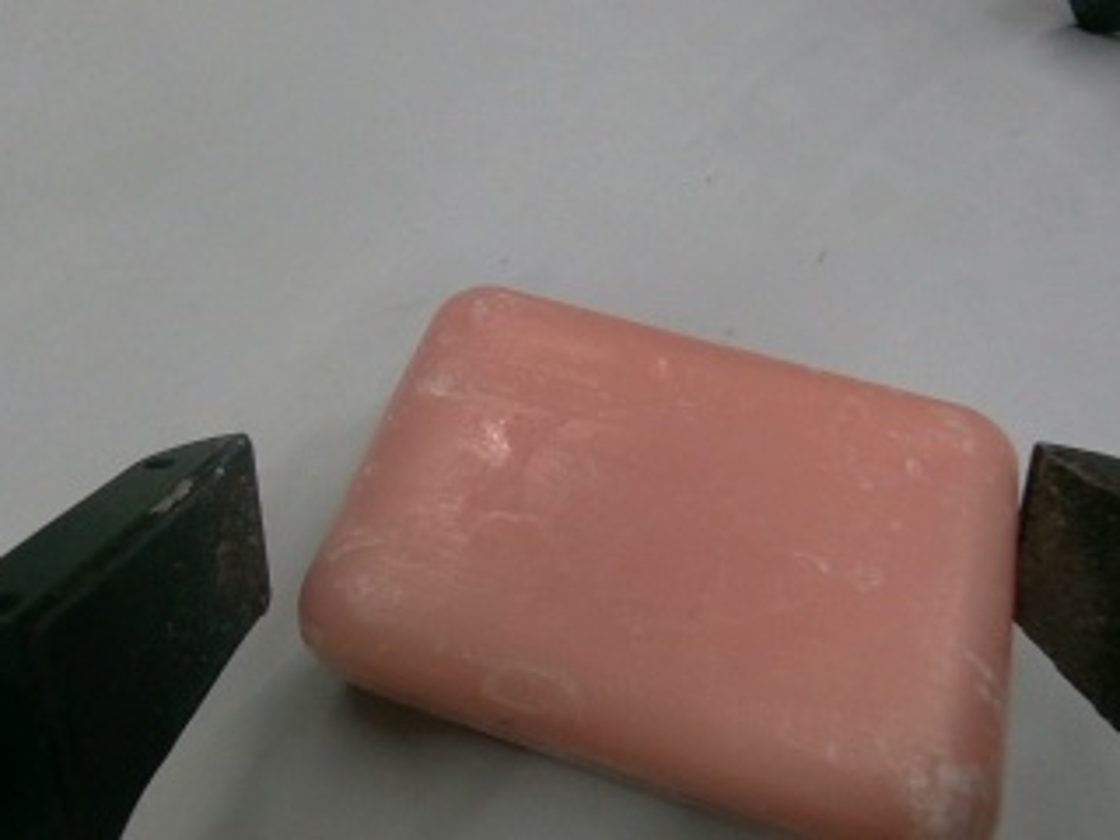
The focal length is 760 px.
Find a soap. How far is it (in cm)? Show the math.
Pixel: (663, 568)
Endpoints: (351, 483), (1005, 652)
Size in pixels = √((1005 − 351)² + (652 − 483)²) = 675 px
Physical size ≈ 7.6 cm
Distance = focal length × physical size / size in pixels = 760 × 7.6 / 675 = 8.6 cm
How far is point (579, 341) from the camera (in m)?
0.098
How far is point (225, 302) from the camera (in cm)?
13.7
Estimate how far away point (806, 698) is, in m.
0.077
